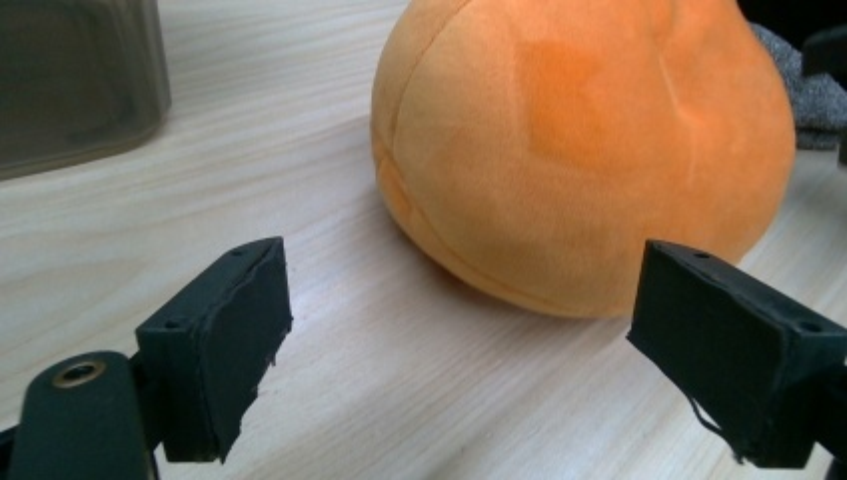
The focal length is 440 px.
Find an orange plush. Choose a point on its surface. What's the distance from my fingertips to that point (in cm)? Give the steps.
Where the fingertips would meet: pixel (460, 268), depth ≈ 11.4 cm
Orange plush: pixel (584, 127), depth ≈ 11.7 cm
Ahead = object depth - fingertip depth = 11.7 - 11.4 = 0.3 cm
Right of the fingertips ≈ 3.4 cm
Down from the fingertips ≈ -3.8 cm
Distance = √(ahead² + right² + down²) = √(0.3² + 3.4² + (-3.8)²) = 5.1 cm
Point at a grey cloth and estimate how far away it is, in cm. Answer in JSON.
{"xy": [816, 93], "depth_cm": 29.3}
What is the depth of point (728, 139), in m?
0.129
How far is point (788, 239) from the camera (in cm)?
22.9
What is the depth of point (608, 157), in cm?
11.9
